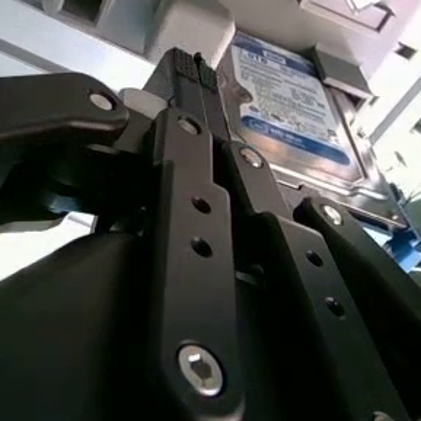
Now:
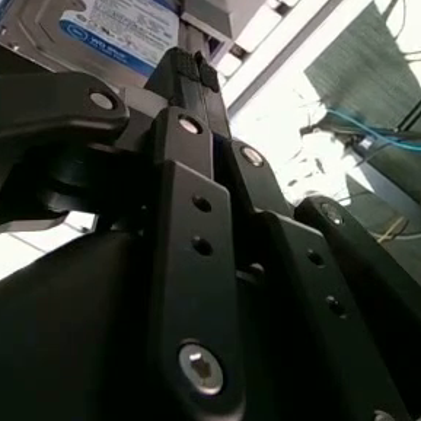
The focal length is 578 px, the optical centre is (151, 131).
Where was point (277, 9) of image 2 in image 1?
[401, 53]
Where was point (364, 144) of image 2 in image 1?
out of view
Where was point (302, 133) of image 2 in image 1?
hidden
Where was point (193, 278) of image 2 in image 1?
on the gripper
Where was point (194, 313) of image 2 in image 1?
on the gripper
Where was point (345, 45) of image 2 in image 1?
hidden
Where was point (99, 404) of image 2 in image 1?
on the gripper
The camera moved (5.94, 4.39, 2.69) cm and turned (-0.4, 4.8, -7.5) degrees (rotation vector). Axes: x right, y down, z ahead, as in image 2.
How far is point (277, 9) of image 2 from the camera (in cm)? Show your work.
Match in image 1: (401, 53)
Lens distortion: small
With the camera's turn undone = (401, 53) rotated by (0.4, -4.8, 7.5) degrees = (354, 81)
Shift in x = 354 - 277 = 77 px
Pixels from centre = 354 - 151 = 203 px
Depth = (focal length * move right - pixels from centre * move ahead) / shift = (578 * 5.94 - 203 * 2.69) / 77 = (3433.32 - 546.07) / 77 = 2887.25 / 77 = 37.5 cm
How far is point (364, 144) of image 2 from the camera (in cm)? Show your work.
Match in image 1: out of view, so can't triangulate
Depth by eye ≈ 136.4 cm
